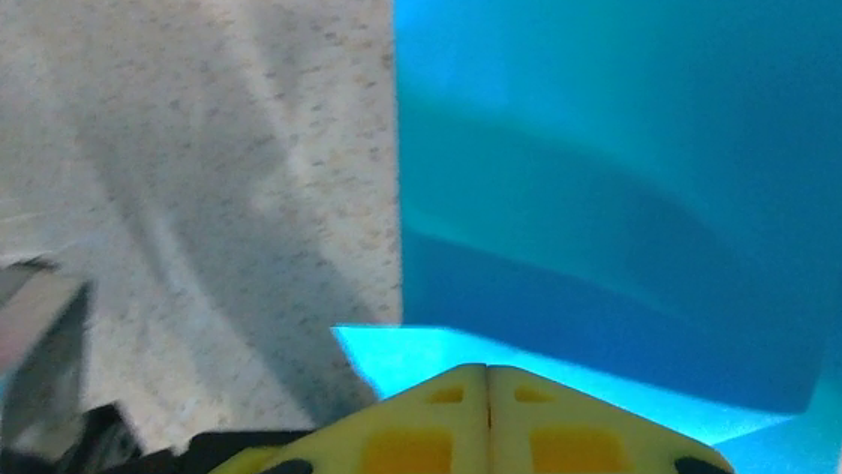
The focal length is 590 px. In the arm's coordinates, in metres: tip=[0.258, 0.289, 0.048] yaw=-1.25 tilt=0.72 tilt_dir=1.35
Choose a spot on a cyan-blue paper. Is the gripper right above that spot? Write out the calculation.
Cyan-blue paper: pixel (665, 15)
Where the gripper would land: (598, 326)
Gap right in the picture ≈ 0.013 m
Gap up in the picture ≈ 0.062 m
Picture right, in the arm's axes = (cos(yaw), sin(yaw)) = (cos(-1.25), sin(-1.25)) = (0.315, -0.949)
Picture up, in the arm's axes = (-sin(yaw), cos(yaw)) = (0.949, 0.315)
Move = gap right × picture right + gap up × picture up = 0.013 × (0.315, -0.949) + 0.062 × (0.949, 0.315) = (0.063, 0.007) m
Target = tip + move = (0.258, 0.289) + (0.063, 0.007) = (0.321, 0.296) m
Length of the move = √(0.063² + 0.007²) = 0.063 m
Lined up (within 0.02 m)? 0.063 ≥ 0.02, so no
